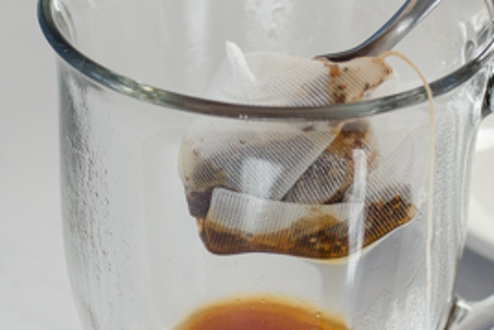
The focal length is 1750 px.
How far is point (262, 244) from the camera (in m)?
0.351
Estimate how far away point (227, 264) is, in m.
0.357
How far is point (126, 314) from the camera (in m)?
0.366
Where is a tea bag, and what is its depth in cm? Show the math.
Position in the image: (299, 161)
Edges: (179, 166), (424, 155)
Size in the image = sqrt((424 - 179)^2 + (166 - 155)^2) = 245 px
True size: about 4.8 cm
Depth = focal length * true size / size in the image = 1750 * 4.8 / 245 = 34.3 cm
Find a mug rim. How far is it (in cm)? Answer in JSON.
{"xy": [240, 107], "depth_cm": 32.1}
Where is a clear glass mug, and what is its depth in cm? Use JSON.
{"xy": [249, 312], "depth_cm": 37.2}
